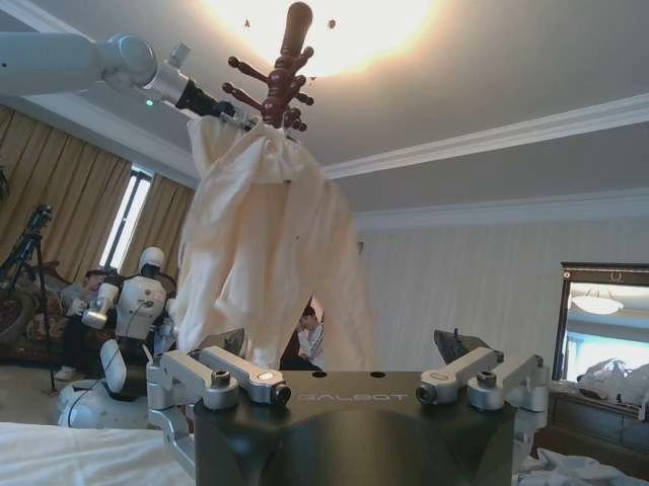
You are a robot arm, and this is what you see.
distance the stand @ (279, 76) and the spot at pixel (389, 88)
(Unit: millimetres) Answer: 1802 millimetres
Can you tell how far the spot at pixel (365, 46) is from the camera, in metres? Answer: 2.150 metres
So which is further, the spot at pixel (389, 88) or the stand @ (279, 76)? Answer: the spot at pixel (389, 88)
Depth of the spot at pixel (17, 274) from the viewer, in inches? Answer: 110.8 inches
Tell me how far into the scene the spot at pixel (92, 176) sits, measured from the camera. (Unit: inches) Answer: 177.4 inches
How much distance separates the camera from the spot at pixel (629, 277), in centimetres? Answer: 277.4 centimetres
